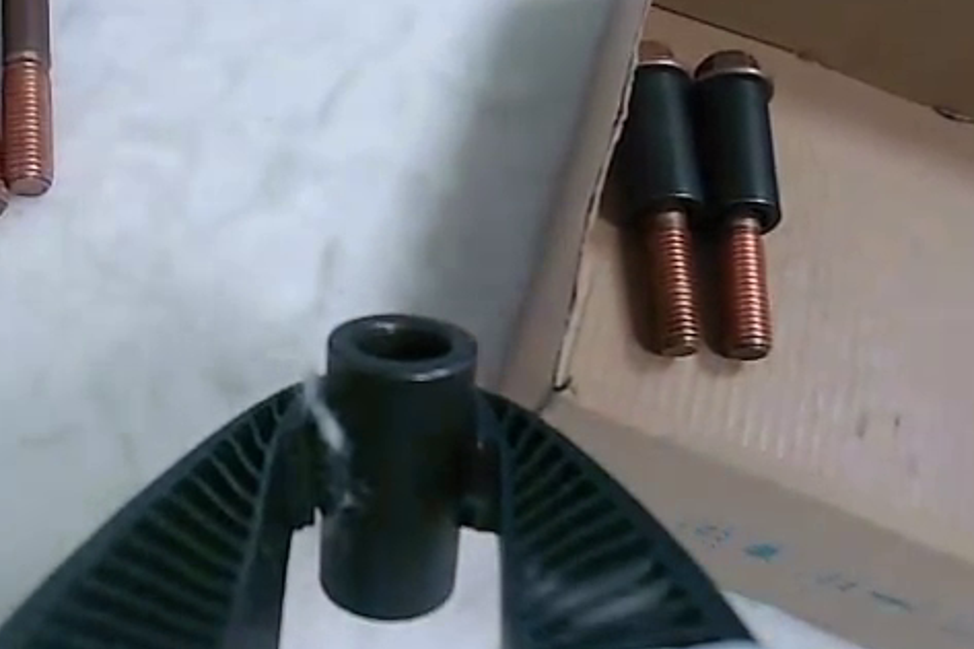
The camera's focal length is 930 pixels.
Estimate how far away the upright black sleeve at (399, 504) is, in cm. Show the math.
Real size ≈ 4.2 cm
Edges: (398, 314), (401, 619)
Size in the image = √((401 − 398)² + (619 − 314)²) = 305 px
Depth = focal length × real size ÷ size in the image = 930 × 4.2 ÷ 305 = 12.8 cm
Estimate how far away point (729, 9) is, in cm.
24.8
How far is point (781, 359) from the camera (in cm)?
21.0
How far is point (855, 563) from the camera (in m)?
0.16
